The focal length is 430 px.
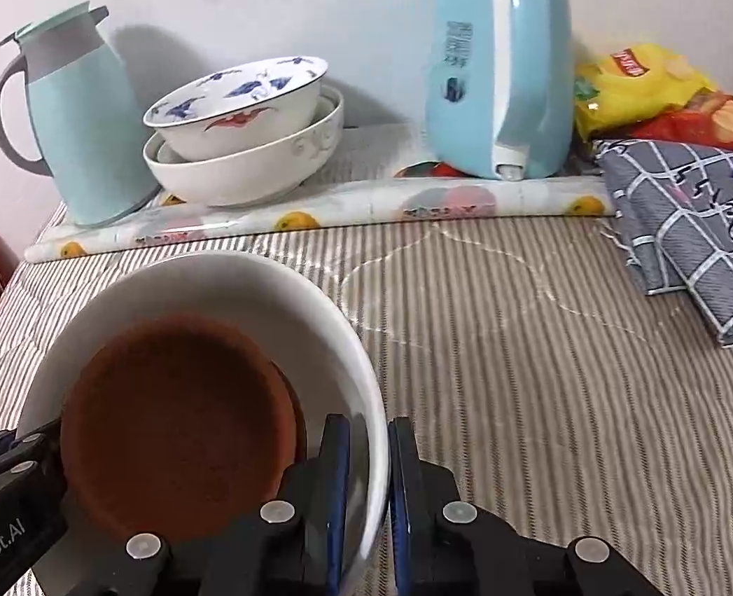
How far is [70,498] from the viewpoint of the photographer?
9.9cm

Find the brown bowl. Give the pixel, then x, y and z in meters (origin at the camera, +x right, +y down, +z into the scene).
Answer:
[177, 422], at (-0.059, 0.038, 0.122)

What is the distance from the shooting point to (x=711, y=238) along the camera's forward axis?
0.772ft

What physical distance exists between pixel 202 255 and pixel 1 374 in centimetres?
34.9

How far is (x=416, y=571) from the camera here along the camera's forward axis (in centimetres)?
6.4

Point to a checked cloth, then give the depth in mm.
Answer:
(722, 232), 266 mm

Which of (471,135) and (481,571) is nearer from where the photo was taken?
(481,571)

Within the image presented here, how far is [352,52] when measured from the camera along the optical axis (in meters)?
0.424

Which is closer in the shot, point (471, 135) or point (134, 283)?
point (134, 283)

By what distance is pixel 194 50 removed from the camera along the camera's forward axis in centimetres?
40.8

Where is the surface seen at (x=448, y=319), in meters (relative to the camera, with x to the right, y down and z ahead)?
(0.055, 0.015, 0.289)

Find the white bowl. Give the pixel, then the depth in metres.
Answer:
(218, 289), 0.133 metres

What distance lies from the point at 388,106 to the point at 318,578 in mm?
496

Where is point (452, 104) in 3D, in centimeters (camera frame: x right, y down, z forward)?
(7.4, -16.9, 34.4)

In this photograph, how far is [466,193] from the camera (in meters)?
0.334

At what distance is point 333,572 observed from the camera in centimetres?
6.6

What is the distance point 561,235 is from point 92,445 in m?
0.348

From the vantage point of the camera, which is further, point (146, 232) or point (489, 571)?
point (146, 232)

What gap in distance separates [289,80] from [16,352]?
390mm

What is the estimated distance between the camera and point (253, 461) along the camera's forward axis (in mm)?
119
